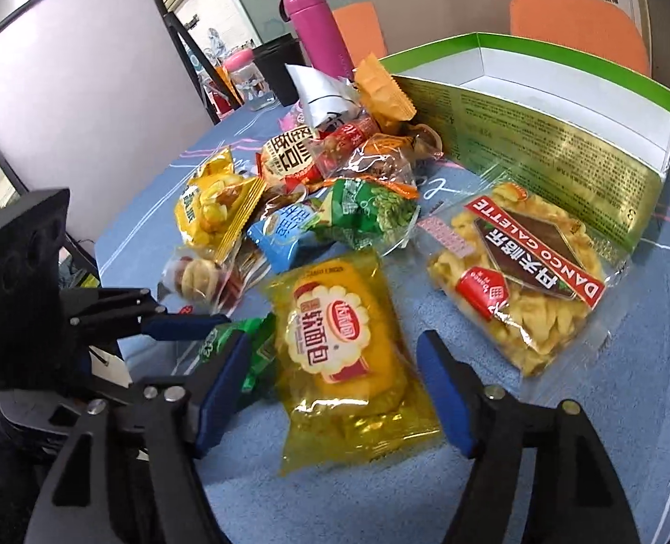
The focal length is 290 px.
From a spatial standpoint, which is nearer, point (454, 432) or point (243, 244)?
point (454, 432)

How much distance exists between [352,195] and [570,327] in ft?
0.444

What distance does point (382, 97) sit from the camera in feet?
0.607

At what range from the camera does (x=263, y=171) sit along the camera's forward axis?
0.796ft

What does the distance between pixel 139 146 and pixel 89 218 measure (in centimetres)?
24.6

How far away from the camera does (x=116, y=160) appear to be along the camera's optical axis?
23.01 inches

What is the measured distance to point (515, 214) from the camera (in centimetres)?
12.4

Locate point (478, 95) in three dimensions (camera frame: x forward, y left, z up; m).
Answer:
(0.135, -0.086, 0.105)

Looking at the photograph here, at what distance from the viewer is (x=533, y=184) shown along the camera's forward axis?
142mm

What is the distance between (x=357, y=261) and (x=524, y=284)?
0.078 m

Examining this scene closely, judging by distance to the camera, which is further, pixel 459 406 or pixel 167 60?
pixel 167 60

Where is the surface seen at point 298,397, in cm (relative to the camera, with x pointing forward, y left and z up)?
(10.5, 1.4, -4.9)

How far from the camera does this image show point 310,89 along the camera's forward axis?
19.6 centimetres

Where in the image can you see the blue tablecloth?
(646,419)

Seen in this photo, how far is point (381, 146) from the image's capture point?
0.176 m

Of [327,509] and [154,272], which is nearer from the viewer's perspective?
[327,509]

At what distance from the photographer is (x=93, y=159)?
0.529 m

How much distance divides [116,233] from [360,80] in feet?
1.551
